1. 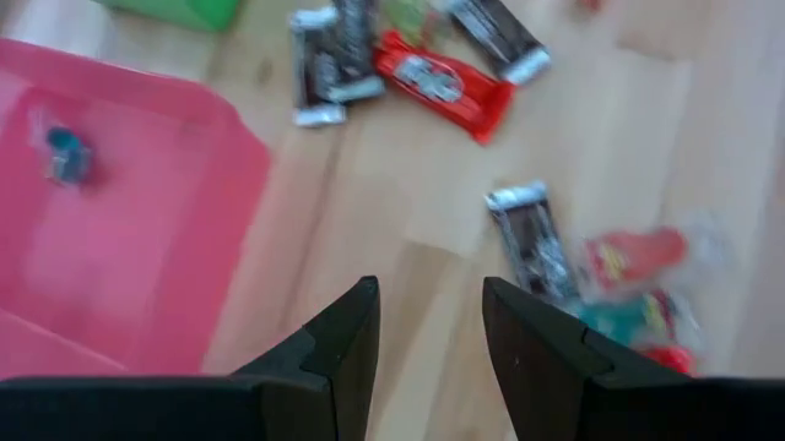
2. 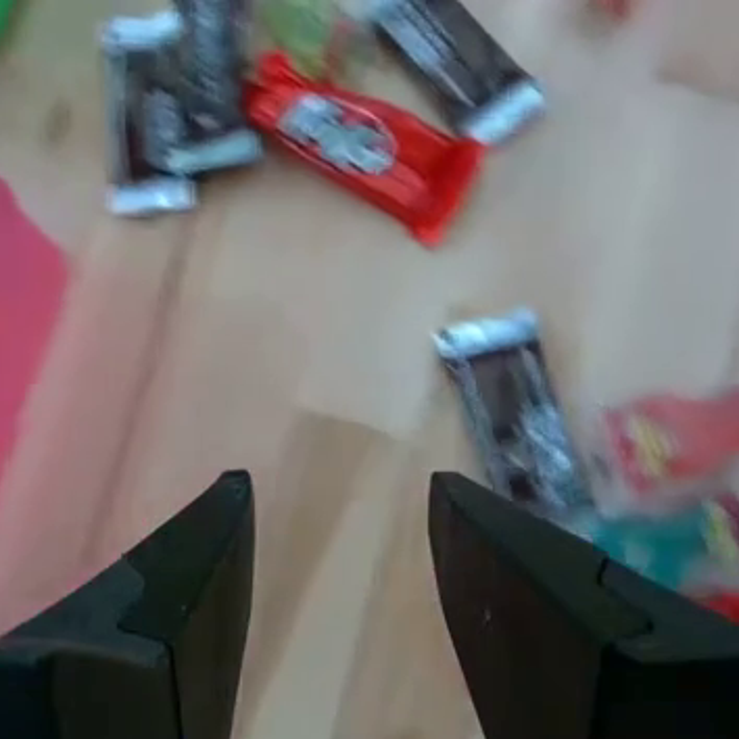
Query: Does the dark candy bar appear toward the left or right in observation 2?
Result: right
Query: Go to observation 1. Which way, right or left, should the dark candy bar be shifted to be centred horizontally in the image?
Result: left
